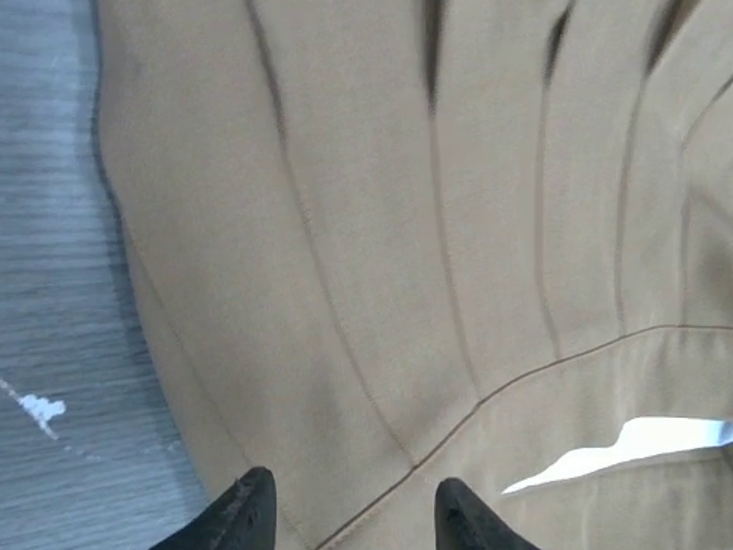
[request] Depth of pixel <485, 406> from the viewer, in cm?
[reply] Looks like 23.9 cm.
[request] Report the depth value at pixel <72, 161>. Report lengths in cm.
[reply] Approximately 16.5 cm.
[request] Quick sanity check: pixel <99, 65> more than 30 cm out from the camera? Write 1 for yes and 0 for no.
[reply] 0
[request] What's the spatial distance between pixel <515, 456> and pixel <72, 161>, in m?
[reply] 0.188 m
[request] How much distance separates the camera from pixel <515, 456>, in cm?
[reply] About 25.3 cm from the camera.
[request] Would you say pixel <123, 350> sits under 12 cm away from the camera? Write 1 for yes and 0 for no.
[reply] 0
